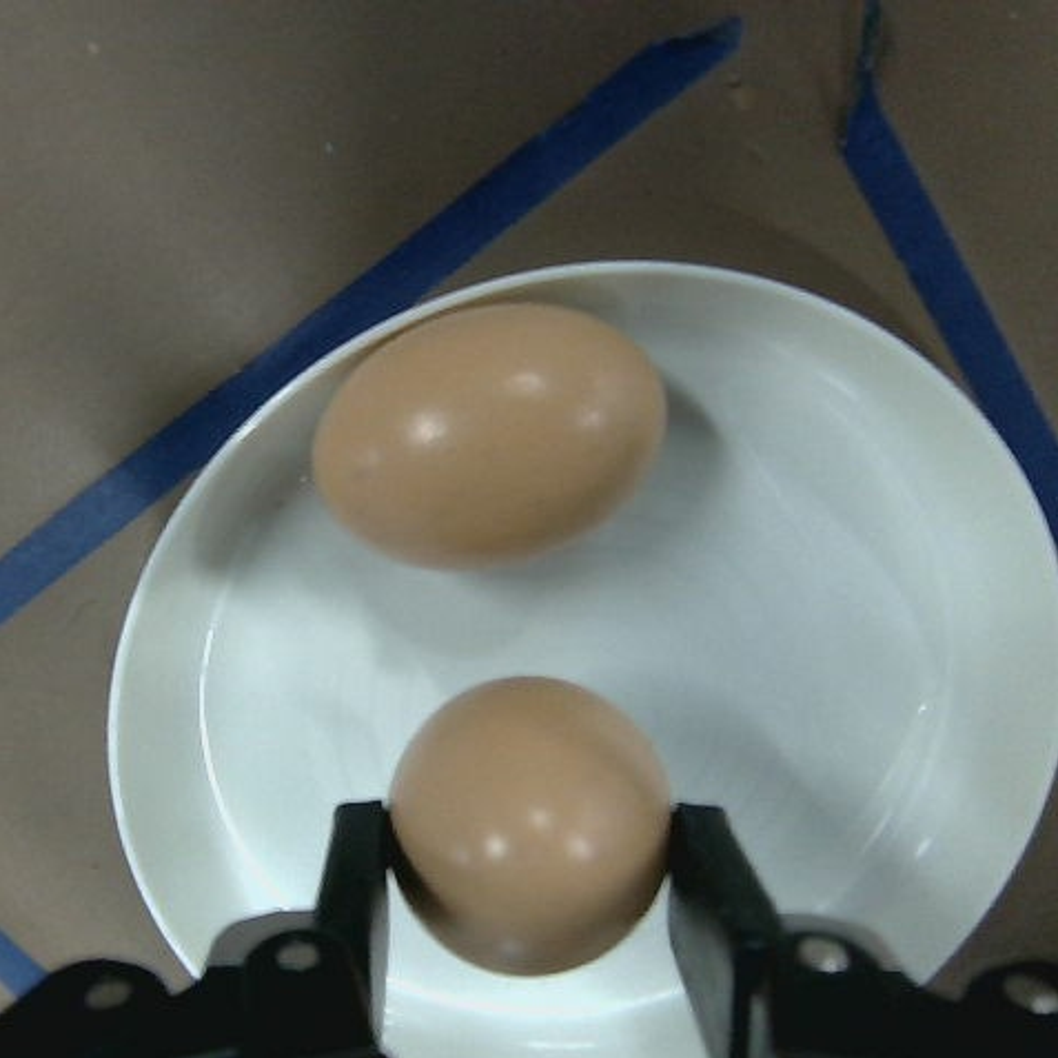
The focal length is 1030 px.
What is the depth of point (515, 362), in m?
0.155
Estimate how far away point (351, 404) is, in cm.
16.3
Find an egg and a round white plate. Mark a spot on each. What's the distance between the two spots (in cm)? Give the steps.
Egg: at (533, 808), depth: about 13.5 cm
Round white plate: at (823, 604), depth: about 20.5 cm
Offset in the image plane: about 6.8 cm
Depth offset = 20.5 - 13.5 = 7.0 cm
Total distance = sqrt(offset in the image plane^2 + depth offset^2) = sqrt(6.8^2 + 7.0^2) = 9.8 cm
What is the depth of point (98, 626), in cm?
20.1
